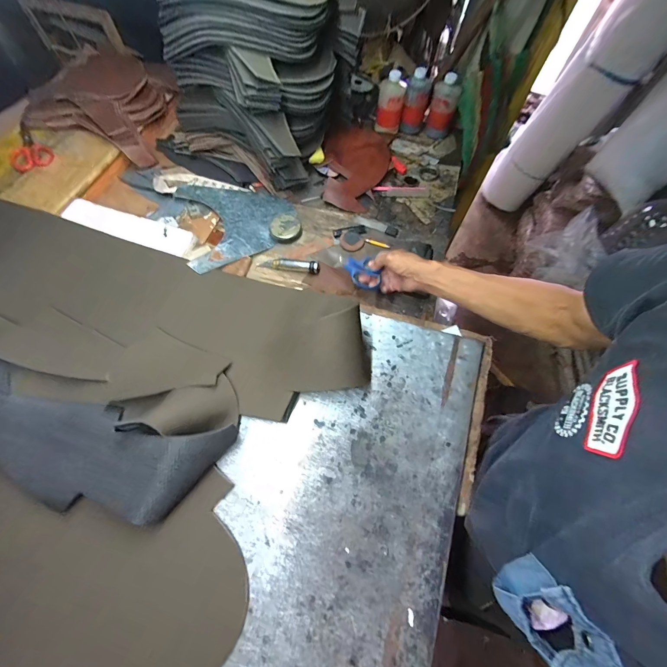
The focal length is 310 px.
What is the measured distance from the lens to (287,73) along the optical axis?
0.658m

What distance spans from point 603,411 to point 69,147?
3.851ft

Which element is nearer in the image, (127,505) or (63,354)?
(127,505)

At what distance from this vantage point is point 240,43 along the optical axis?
60.4 cm

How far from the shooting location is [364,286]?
64.0cm

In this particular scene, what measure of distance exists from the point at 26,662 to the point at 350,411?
571 mm

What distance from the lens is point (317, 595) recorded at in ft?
1.466

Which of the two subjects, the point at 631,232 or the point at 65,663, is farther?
the point at 631,232

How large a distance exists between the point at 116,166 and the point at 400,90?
79.0cm

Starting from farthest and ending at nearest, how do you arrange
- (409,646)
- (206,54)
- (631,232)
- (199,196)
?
1. (631,232)
2. (199,196)
3. (206,54)
4. (409,646)

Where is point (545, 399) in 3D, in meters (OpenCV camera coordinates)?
(0.946, 0.296, 1.399)

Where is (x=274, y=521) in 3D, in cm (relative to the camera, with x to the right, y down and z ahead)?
(-9.1, 29.3, 48.8)

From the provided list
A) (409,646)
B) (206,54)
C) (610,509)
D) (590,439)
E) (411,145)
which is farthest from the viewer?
(411,145)

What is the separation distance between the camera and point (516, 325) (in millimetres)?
479

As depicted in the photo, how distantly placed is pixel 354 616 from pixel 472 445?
0.303m

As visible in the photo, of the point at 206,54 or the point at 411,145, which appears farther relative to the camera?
the point at 411,145

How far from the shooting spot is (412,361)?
0.590 m

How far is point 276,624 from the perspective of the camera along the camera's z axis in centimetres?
43.4

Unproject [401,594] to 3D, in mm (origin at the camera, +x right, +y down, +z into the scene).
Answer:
(96, 369, 443)

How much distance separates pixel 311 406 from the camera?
0.565 m

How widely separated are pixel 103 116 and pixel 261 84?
45.3cm

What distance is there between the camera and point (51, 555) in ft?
1.816

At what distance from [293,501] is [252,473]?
80 mm
